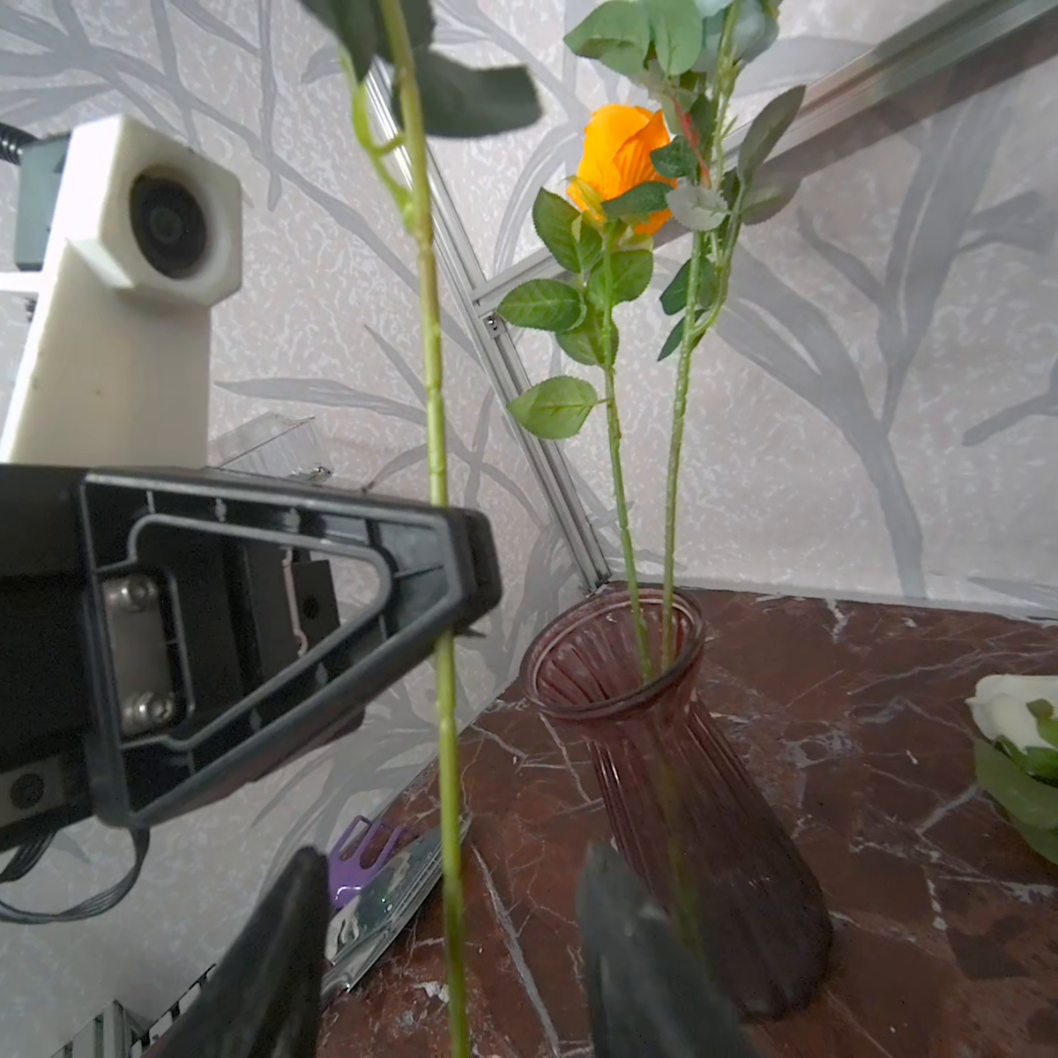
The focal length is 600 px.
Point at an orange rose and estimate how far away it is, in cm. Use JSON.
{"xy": [624, 130], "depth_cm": 35.0}
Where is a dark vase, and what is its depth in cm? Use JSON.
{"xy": [736, 927], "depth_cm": 31.5}
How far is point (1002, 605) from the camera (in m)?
0.487
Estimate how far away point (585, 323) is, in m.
0.354
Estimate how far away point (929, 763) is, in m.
0.400
